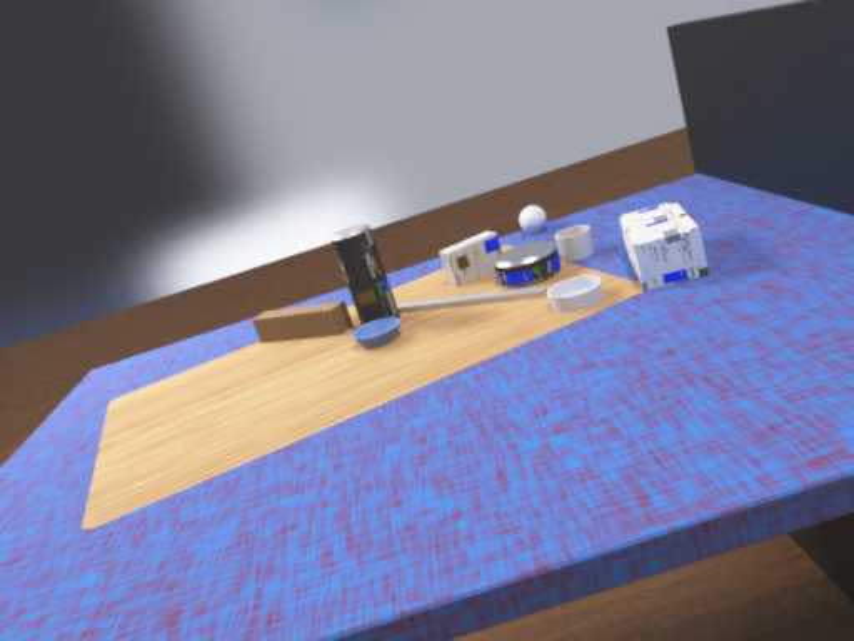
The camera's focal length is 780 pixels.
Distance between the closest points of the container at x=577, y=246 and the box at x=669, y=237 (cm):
6
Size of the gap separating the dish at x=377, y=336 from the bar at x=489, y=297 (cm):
6
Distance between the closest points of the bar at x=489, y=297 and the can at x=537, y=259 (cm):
3
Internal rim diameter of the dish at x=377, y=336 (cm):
6
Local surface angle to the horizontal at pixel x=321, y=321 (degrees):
89
